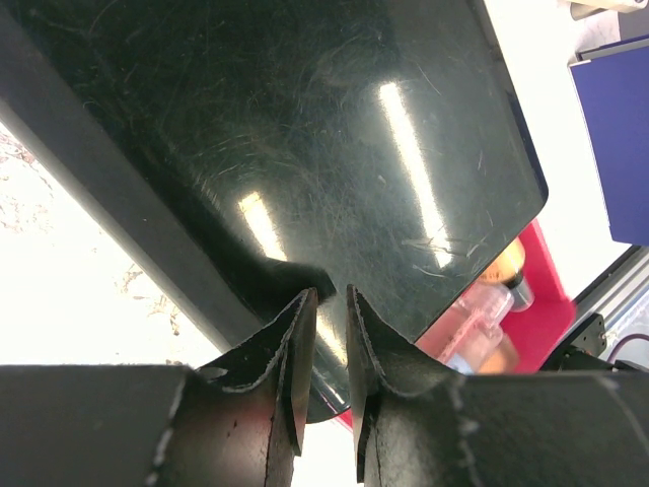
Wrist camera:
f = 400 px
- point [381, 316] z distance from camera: 172 mm
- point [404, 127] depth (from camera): 171 mm
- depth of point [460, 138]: 186 mm
